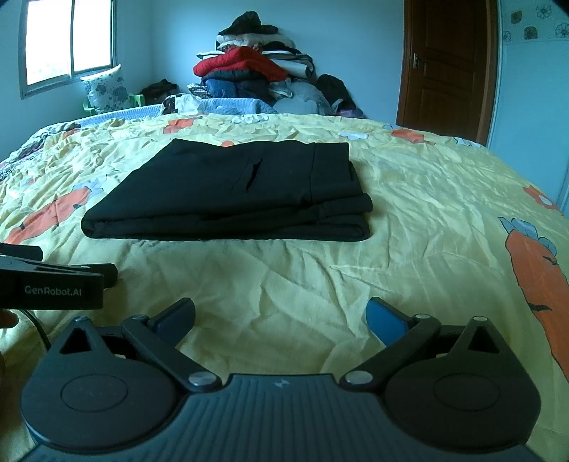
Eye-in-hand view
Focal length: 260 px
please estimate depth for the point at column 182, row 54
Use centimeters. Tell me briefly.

In this image, the depth of the point at column 182, row 54 is roughly 217.1 cm.

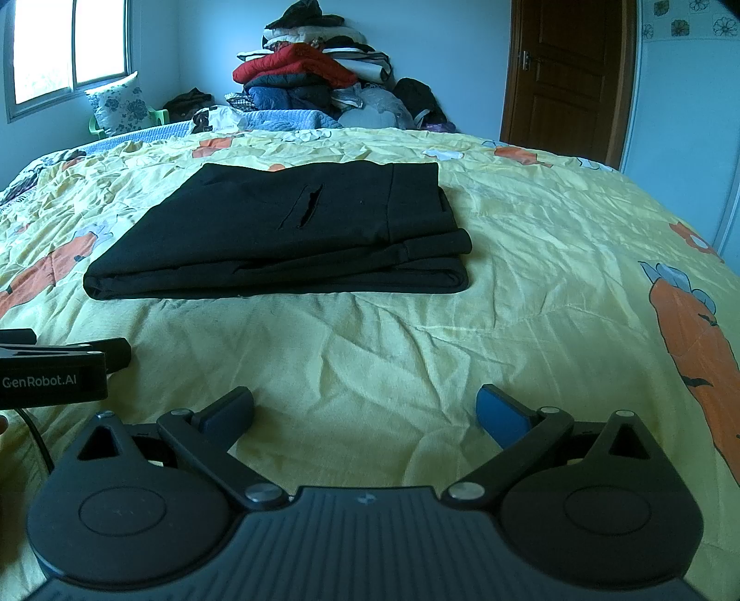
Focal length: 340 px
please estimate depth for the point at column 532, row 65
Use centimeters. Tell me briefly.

In this image, the depth of the point at column 532, row 65 is roughly 163.1 cm.

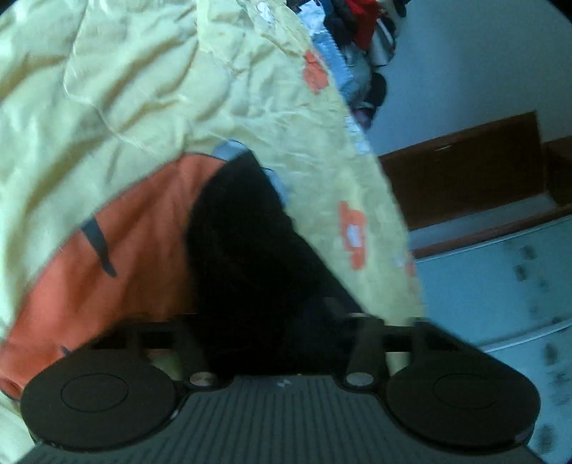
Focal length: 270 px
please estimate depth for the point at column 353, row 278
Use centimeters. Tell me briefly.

In this image, the depth of the point at column 353, row 278 is roughly 32.1 cm.

